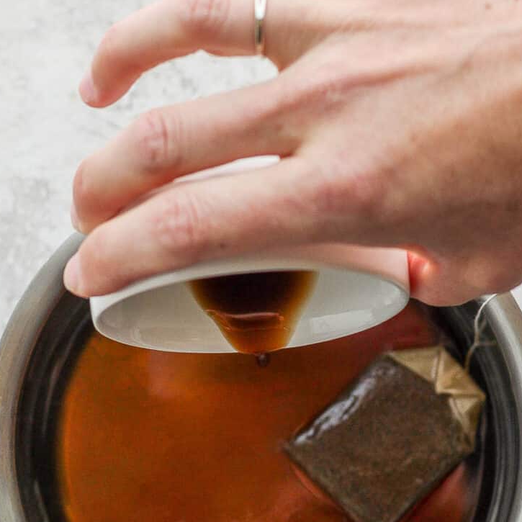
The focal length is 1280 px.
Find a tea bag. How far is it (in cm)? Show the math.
Position in the image: (392, 435)
Edges: (327, 493), (464, 369)
Span in pixels = √((464 − 327)² + (493 − 369)²) = 185 px
Real span ≈ 6.0 cm
Depth = focal length × real span / span in pixels = 1280 × 6.0 / 185 = 41.5 cm
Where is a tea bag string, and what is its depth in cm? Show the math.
Position in the image: (479, 331)
Edges: (468, 371), (490, 293)
Span in pixels = √((490 − 468)² + (371 − 293)²) = 81 px
Real span ≈ 2.6 cm
Depth = focal length × real span / span in pixels = 1280 × 2.6 / 81 = 41.1 cm
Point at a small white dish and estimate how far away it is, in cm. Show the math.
Position in the image: (320, 318)
Edges: (93, 314), (406, 274)
Span in pixels = √((406 − 93)² + (314 − 274)²) = 316 px
Real span ≈ 8.5 cm
Depth = focal length × real span / span in pixels = 1280 × 8.5 / 316 = 34.4 cm
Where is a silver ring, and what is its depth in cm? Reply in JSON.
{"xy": [260, 13], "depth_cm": 31.2}
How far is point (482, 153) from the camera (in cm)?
31.1
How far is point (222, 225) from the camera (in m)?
0.30
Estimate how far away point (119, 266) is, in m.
0.30
